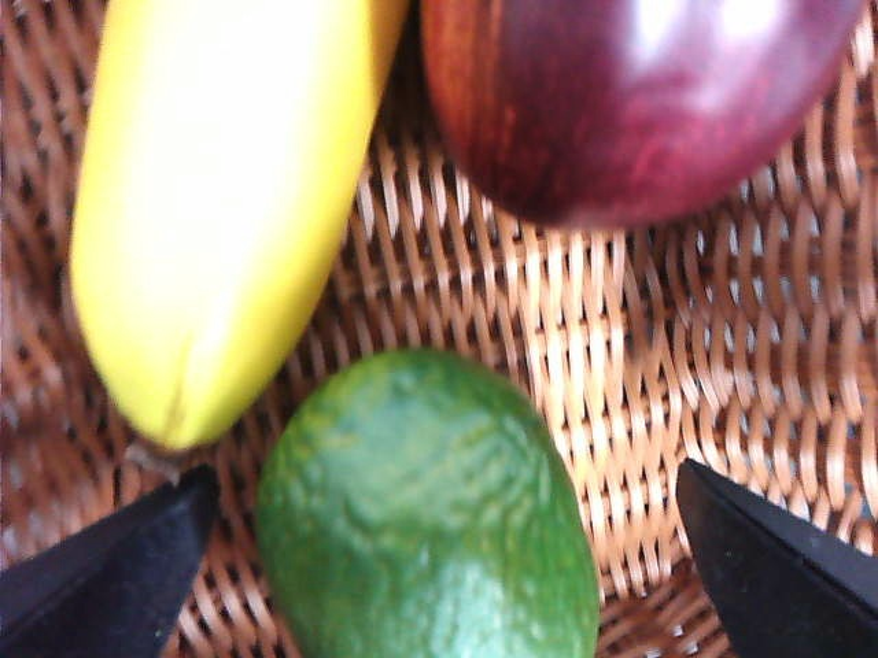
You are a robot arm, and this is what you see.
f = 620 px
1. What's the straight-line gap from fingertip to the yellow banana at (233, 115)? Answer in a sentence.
The fingertips are 76 mm from the yellow banana.
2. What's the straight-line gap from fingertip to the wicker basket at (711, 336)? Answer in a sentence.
The fingertips are 68 mm from the wicker basket.
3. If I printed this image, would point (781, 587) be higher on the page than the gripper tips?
No.
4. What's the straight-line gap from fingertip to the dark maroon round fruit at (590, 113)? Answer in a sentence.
The fingertips are 73 mm from the dark maroon round fruit.
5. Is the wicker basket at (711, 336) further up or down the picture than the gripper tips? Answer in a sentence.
The wicker basket at (711, 336) is further up in the picture.
